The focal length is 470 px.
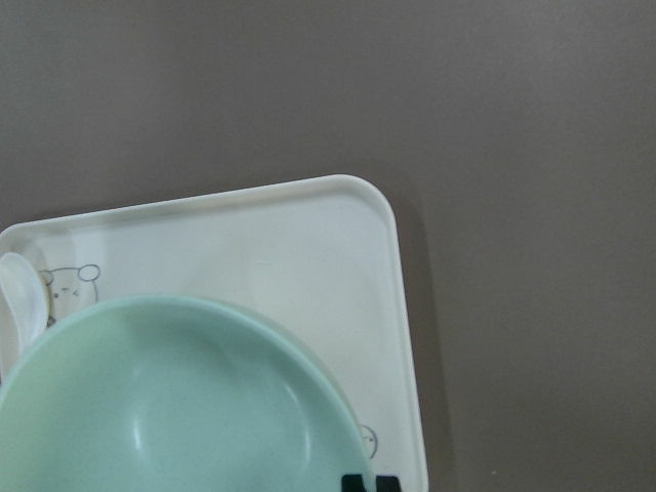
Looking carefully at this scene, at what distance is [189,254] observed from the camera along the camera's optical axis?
1.068ft

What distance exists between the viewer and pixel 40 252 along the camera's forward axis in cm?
35.5

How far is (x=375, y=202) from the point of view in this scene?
0.955ft

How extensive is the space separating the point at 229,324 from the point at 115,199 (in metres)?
0.18

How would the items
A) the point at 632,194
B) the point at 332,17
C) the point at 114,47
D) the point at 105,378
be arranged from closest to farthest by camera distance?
the point at 105,378
the point at 632,194
the point at 332,17
the point at 114,47

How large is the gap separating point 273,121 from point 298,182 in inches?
1.83

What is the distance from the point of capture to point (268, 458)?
0.20 meters

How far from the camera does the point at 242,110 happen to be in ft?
1.04

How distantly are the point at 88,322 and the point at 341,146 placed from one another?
6.99 inches

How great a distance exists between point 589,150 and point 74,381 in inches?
11.21

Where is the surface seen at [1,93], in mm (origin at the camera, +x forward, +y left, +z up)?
(365, 254, 117)

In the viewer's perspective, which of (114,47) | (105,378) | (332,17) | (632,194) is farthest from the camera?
(114,47)

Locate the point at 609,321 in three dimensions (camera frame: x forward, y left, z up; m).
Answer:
(0.265, -0.157, -0.043)

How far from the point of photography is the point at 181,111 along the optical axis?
32.7 centimetres

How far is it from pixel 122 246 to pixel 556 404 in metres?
0.30

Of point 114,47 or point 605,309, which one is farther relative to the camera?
point 114,47

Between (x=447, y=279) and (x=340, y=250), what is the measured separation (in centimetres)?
6.8

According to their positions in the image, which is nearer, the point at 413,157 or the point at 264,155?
the point at 413,157

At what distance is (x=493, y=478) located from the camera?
28.1 cm

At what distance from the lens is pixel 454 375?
0.29 meters

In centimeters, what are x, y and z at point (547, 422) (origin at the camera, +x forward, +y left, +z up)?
(27.4, -12.6, -10.3)

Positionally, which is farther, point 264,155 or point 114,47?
point 114,47

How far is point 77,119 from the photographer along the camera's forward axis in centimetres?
34.8
